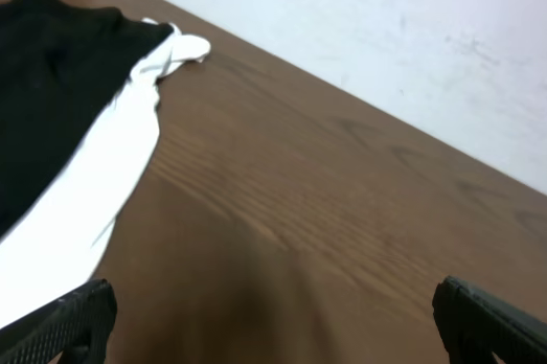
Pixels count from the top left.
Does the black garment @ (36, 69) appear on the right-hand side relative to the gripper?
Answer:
no
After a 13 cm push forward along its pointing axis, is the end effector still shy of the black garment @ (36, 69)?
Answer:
yes
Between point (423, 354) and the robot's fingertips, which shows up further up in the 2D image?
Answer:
In the 2D image, the robot's fingertips appear further up.
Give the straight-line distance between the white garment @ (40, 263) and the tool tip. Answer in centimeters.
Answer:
I estimate 21 cm.
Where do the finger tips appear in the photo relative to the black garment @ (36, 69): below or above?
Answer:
In the photo, the finger tips are below the black garment @ (36, 69).
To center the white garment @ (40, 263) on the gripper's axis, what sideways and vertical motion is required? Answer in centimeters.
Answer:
Shift 16 cm to the left and 8 cm down.
